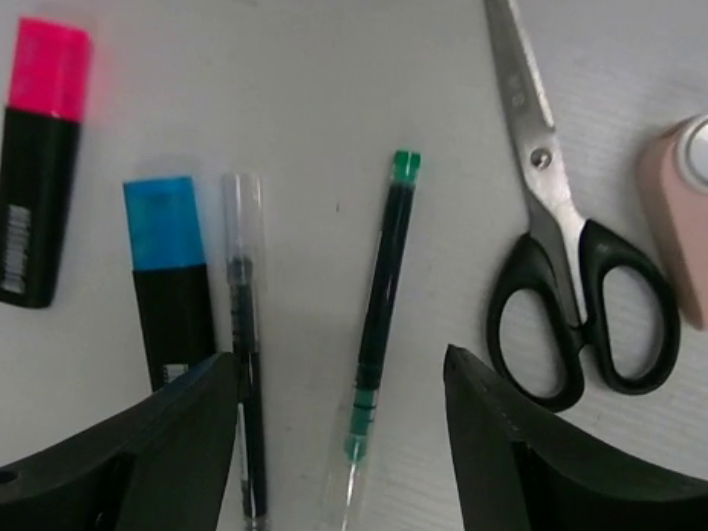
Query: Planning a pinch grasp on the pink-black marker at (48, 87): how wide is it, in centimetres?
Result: around 2.5 cm
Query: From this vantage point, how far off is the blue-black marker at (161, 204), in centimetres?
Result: around 21.2 cm
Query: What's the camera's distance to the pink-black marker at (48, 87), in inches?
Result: around 8.4 in
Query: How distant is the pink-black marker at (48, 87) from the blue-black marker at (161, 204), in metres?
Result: around 0.059 m
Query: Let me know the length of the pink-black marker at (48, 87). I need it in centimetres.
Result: around 10.4 cm
